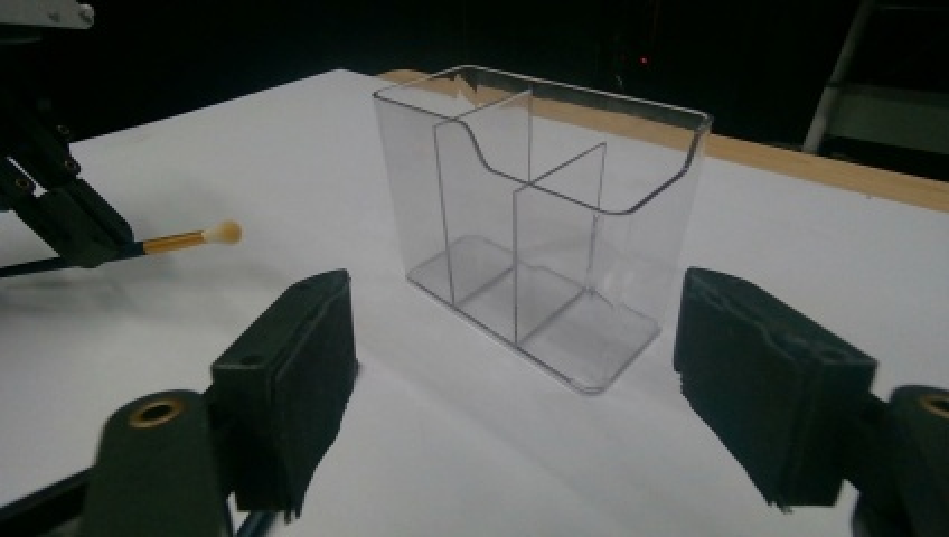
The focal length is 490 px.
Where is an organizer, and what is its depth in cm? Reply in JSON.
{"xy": [580, 144], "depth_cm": 21.4}
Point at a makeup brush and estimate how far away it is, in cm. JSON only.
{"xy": [222, 233], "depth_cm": 25.9}
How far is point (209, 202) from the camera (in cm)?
35.5
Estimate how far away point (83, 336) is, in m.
0.243
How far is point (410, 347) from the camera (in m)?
0.226
